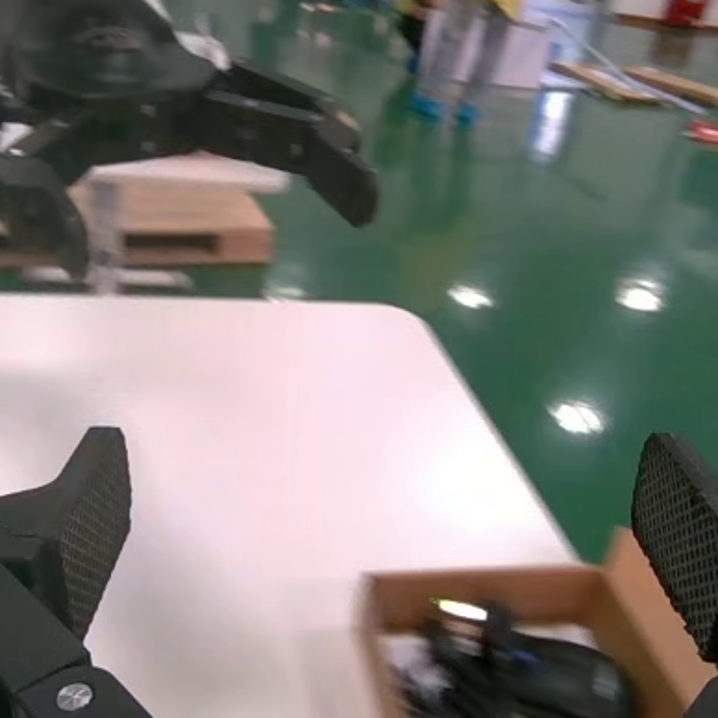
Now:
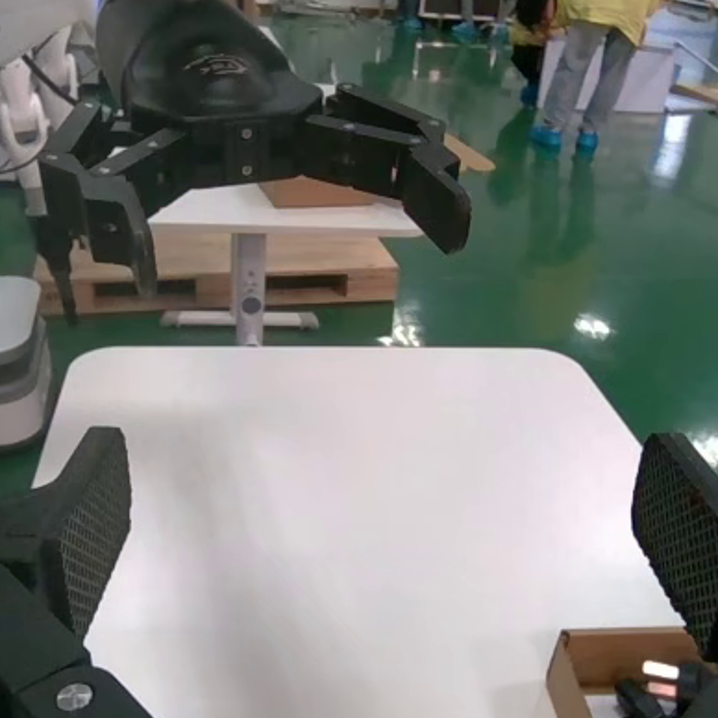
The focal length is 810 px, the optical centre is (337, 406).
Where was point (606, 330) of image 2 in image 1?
[482, 300]
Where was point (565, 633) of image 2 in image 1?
[371, 575]
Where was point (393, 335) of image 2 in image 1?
[265, 297]
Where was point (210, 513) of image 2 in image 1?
[23, 463]
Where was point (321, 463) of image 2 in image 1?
[148, 412]
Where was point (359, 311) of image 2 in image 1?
[233, 272]
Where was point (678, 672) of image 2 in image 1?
[483, 613]
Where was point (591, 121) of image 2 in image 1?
[470, 92]
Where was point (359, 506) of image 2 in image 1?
[184, 455]
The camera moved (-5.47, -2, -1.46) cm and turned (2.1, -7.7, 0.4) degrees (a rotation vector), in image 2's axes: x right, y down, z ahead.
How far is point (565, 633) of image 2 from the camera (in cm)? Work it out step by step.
In image 1: (371, 575)
Lens distortion: small
With the camera's turn undone = (371, 575) rotated by (-2.1, 7.7, -0.4) degrees = (483, 608)
Disparity in x = 483 − 565 = -82 px
Pixels from centre = 483 − 337 = 146 px
Depth = (focal length × move right − pixels from centre × move ahead) / disparity = (810 × (-5.47) − 146 × (-1.46)) / (-82) = (-4430.7 − (-213.16)) / (-82) = -4217.54 / (-82) = 51.4 cm
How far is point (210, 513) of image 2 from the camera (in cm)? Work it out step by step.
In image 1: (23, 463)
Lens distortion: small
With the camera's turn undone = (23, 463) rotated by (-2.1, 7.7, -0.4) degrees = (142, 492)
Disparity in x = 142 − 210 = -68 px
Pixels from centre = 142 − 337 = -195 px
Depth = (focal length × move right − pixels from centre × move ahead) / disparity = (810 × (-5.47) − (-195) × (-1.46)) / (-68) = (-4430.7 − 284.7) / (-68) = -4715.4 / (-68) = 69.3 cm
